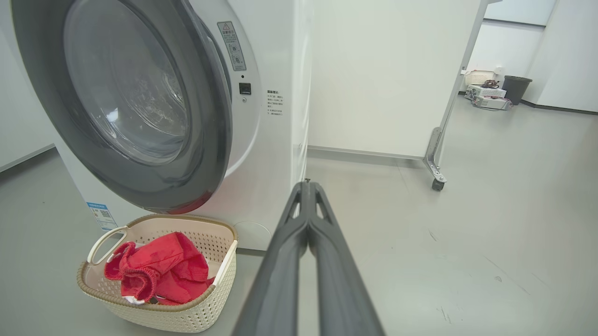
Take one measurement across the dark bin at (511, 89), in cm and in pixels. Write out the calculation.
Actual size ≈ 20.5 cm
Opposite edges: (502, 87), (524, 92)
Size in pixels = √((524 - 502)² + (92 - 87)²) = 23 px
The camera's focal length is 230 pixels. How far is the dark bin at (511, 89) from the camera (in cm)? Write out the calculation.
Distance from the camera = focal length × actual size / size in pixels = 230 × 20.5 / 23 = 205.0 cm
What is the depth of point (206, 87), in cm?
27.2
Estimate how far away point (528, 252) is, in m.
0.637
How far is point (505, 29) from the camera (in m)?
2.238
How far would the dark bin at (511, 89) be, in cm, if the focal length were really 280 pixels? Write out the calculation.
Distance from the camera = focal length × actual size / size in pixels = 280 × 20.5 / 23 = 249.6 cm
